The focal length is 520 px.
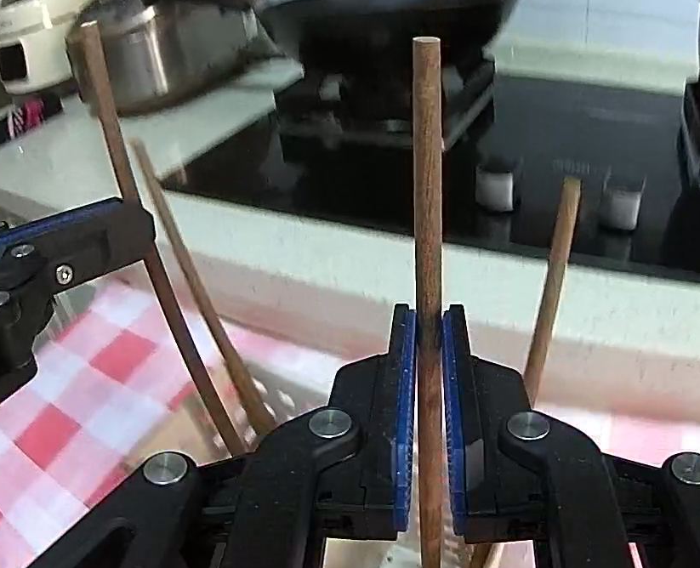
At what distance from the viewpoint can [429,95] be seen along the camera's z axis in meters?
0.102

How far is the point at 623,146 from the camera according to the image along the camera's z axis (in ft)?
1.589

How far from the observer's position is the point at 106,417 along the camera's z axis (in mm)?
414

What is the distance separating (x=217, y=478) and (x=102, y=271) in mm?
87

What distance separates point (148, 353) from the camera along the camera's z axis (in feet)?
1.561

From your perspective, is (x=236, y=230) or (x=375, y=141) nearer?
(x=236, y=230)

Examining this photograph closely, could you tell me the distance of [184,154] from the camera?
599 mm

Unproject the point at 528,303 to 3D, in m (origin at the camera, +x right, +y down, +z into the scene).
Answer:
(0.116, 0.015, 0.332)

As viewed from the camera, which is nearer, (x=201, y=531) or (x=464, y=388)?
(x=201, y=531)

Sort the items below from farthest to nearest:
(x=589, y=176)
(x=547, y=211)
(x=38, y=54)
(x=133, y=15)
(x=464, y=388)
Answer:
(x=38, y=54), (x=133, y=15), (x=589, y=176), (x=547, y=211), (x=464, y=388)

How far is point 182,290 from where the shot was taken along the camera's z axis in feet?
1.640

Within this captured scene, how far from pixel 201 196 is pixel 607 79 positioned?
1.936ft

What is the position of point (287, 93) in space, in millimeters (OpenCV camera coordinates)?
(-75, -215, 571)

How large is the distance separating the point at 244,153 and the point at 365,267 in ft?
0.837

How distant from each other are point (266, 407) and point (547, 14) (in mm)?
732

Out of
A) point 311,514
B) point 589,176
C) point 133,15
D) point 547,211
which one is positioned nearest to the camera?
point 311,514

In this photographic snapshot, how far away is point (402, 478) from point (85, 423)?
0.419 m

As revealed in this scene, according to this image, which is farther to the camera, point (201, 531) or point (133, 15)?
point (133, 15)

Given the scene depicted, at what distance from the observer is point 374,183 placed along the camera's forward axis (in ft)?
1.575

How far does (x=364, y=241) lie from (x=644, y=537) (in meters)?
0.353

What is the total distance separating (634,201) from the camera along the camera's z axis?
0.345m

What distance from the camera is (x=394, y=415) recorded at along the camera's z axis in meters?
0.091

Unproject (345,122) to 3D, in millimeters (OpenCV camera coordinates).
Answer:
(-7, -177, 562)
